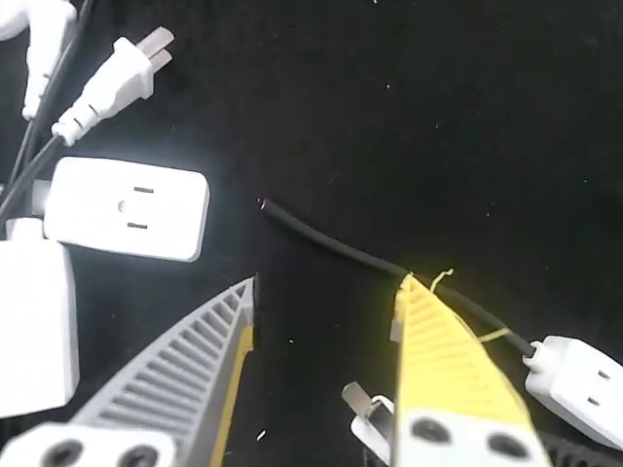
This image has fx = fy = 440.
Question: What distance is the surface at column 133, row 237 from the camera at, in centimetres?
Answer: 14.4 cm.

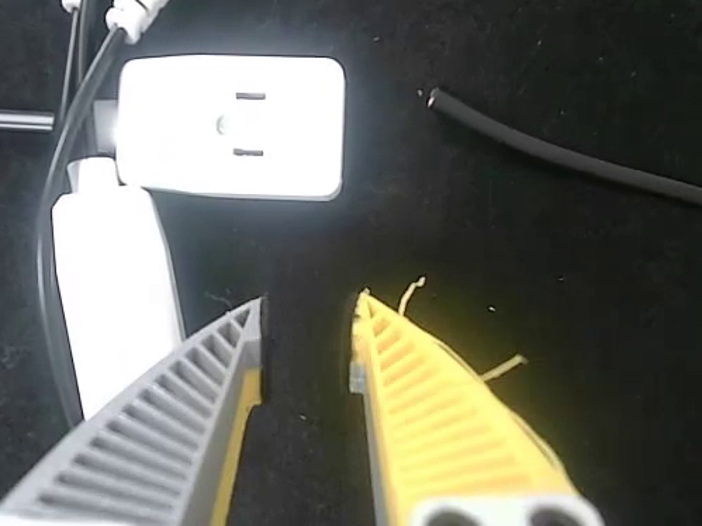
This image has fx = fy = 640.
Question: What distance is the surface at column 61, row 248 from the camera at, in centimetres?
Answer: 12.6 cm.

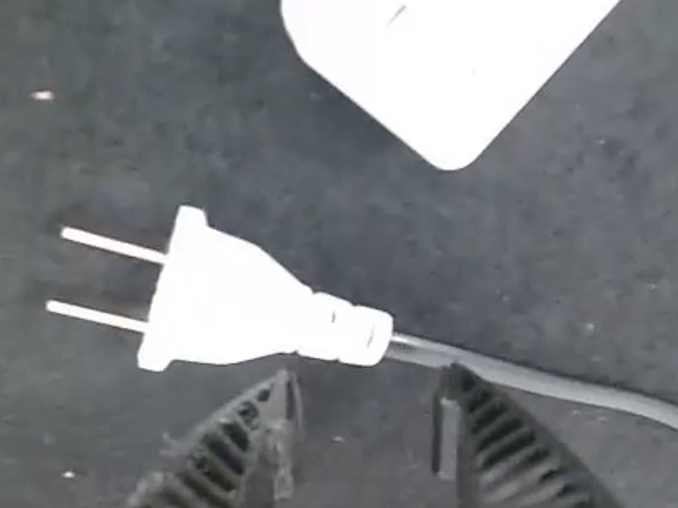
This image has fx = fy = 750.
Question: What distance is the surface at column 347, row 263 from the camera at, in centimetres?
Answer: 13.2 cm.

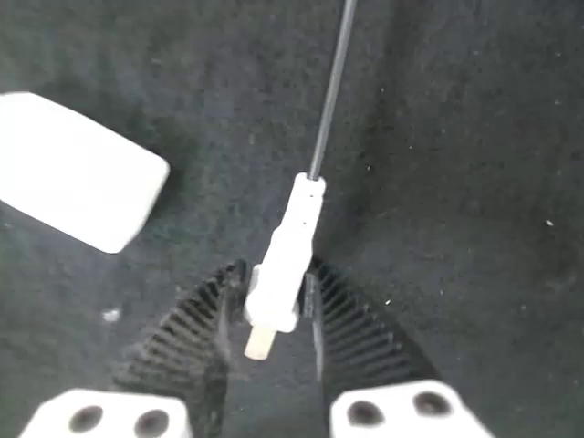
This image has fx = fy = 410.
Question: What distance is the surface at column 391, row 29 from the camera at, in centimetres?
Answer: 12.0 cm.

